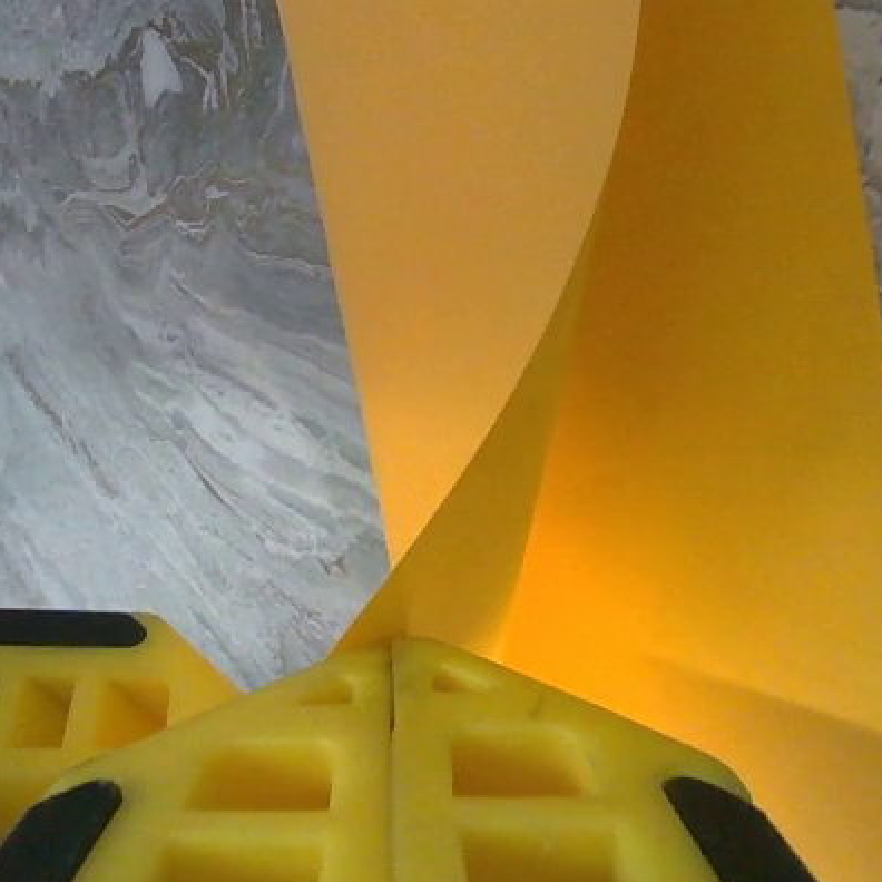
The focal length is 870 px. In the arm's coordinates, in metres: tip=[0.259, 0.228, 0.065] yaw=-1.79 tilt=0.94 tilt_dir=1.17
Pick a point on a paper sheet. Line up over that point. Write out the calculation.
Paper sheet: pixel (615, 339)
Where the gripper would land: (661, 550)
Offset right in the image: about -0.009 m
Offset up in the image: about 0.029 m
Image right, in the arm's axes = (cos(yaw), sin(yaw)) = (cos(-1.79), sin(-1.79)) = (-0.217, -0.976)
Image up, in the arm's axes = (-sin(yaw), cos(yaw)) = (0.976, -0.217)
Move = offset right * image right + offset up * image up = -0.009 * (-0.217, -0.976) + 0.029 * (0.976, -0.217) = (0.030, 0.002) m
Target = tip + move = (0.259, 0.228) + (0.030, 0.002) = (0.289, 0.230) m
Distance to move = sqrt(0.030^2 + 0.002^2) = 0.030 m
Lined up already (within 0.02 m)? 0.030 >= 0.02, so no
